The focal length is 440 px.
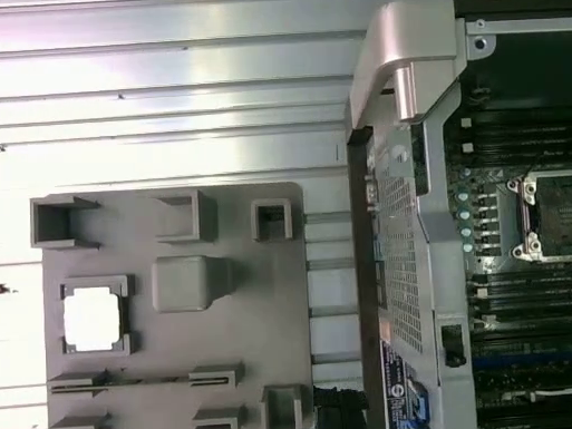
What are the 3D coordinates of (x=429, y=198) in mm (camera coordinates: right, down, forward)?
(73, -8, 222)

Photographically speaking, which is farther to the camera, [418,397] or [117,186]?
[117,186]

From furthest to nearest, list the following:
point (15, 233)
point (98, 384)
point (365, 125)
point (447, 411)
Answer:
point (15, 233), point (98, 384), point (365, 125), point (447, 411)

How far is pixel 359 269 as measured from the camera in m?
0.355

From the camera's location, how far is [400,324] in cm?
27.3

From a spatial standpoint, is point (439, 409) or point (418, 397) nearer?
point (439, 409)

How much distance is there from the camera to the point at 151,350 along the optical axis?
1.196ft

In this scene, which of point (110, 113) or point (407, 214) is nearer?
point (407, 214)

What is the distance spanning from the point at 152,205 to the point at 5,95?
162 millimetres

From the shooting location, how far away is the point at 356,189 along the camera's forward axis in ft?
1.182

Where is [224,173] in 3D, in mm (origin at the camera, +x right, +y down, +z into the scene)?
(-52, -35, 384)

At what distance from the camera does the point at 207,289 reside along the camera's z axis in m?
0.234

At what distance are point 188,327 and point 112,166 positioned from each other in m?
0.151

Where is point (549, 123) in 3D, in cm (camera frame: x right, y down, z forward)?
(22.0, -7.7, 35.9)

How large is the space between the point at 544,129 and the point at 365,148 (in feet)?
0.497

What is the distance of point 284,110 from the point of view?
38.7 centimetres

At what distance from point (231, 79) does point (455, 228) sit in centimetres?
25.5

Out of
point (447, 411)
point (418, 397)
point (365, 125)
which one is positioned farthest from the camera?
point (365, 125)

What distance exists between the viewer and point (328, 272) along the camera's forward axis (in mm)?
372

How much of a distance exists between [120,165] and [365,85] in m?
0.227

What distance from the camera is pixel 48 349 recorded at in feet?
1.204

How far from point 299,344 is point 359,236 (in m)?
0.103

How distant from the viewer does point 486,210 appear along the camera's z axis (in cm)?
35.2
